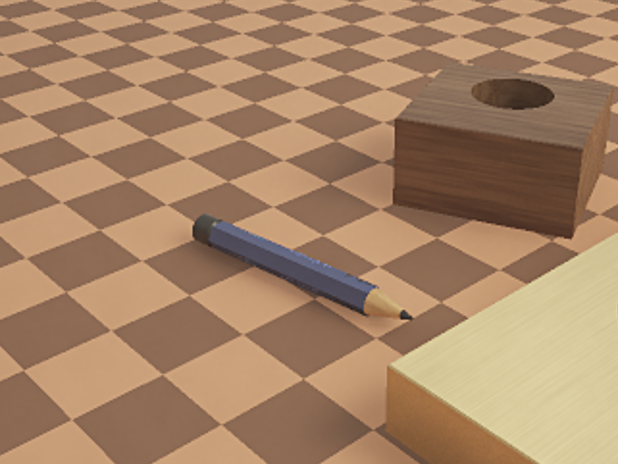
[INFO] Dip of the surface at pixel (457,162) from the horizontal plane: 90°
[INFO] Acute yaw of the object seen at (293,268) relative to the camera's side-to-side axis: 40°
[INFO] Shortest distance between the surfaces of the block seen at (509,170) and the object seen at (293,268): 5.7 centimetres
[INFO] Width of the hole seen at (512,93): 3.1 centimetres
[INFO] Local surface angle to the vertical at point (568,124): 90°
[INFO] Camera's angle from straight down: 60°
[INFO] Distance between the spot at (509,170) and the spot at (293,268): 8.5 centimetres
